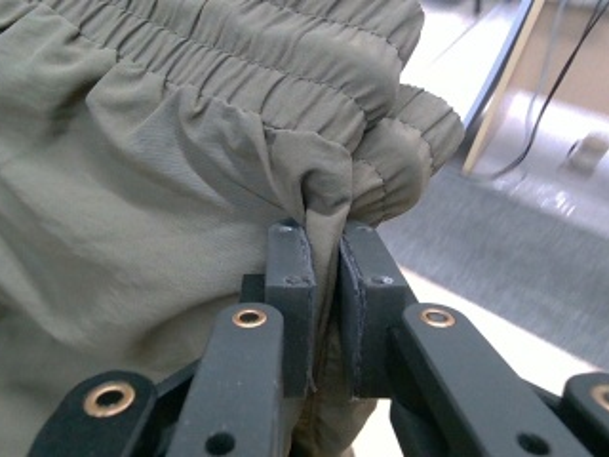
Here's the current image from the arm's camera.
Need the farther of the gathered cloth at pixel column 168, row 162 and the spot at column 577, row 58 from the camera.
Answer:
My answer is the spot at column 577, row 58.
